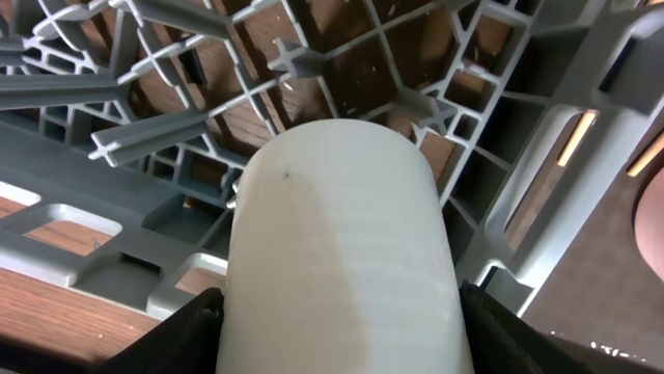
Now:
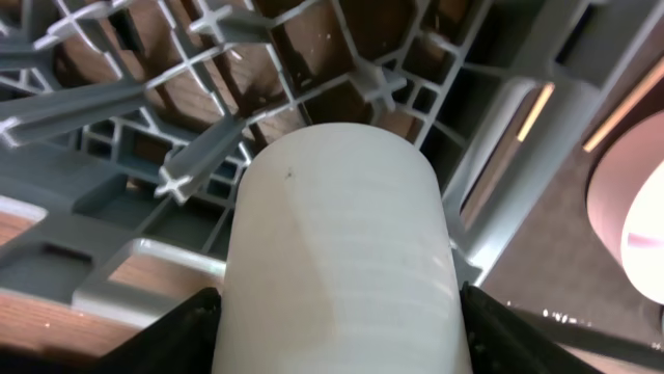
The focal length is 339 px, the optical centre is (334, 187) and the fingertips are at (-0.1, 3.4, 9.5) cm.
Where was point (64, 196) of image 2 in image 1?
[136, 213]
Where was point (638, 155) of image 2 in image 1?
out of view
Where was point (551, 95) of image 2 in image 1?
[594, 121]
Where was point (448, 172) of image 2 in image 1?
[493, 195]
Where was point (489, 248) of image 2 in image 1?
[538, 270]
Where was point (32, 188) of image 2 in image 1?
[110, 205]
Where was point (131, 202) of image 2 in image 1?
[187, 220]
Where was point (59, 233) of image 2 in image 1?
[133, 245]
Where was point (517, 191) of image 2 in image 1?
[564, 216]
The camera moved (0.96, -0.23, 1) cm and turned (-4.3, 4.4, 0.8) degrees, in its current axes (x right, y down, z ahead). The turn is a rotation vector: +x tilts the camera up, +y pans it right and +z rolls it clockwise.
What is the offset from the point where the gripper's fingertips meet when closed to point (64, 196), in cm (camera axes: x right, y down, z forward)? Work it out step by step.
In image 1: (136, 213)
Lens distortion: small
Without the rotation = (136, 213) rotated by (4.3, -4.4, -0.8) degrees = (100, 191)
Parallax in x = 100 − 64 = 36 px
Pixels from centre = 100 − 334 = -234 px
Depth = (focal length × move right − pixels from centre × move ahead) / parallax = (339 × 0.96 − (-234) × 1) / 36 = (325.44 − (-234)) / 36 = 559.44 / 36 = 15.5 cm
Right of the camera ≈ -12.5 cm
Down from the camera ≈ 0.4 cm
Offset = (right, down, depth) − fingertips = (-12.5, 0.4, 15.5) − (-0.1, 3.4, 9.5) = (-12.4, -3.0, 6.0) cm
Would closing now pinch that exact spot? no
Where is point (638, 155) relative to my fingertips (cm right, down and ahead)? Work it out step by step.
In image 1: out of view, so can't triangulate
Estimated depth ≈ 17.6 cm
Right of the camera ≈ 16.0 cm
Down from the camera ≈ -1.7 cm
Offset = (right, down, depth) − fingertips = (16.0, -1.7, 17.6) − (-0.1, 3.4, 9.5) = (16.1, -5.1, 8.1) cm
Would closing now pinch that exact spot? no
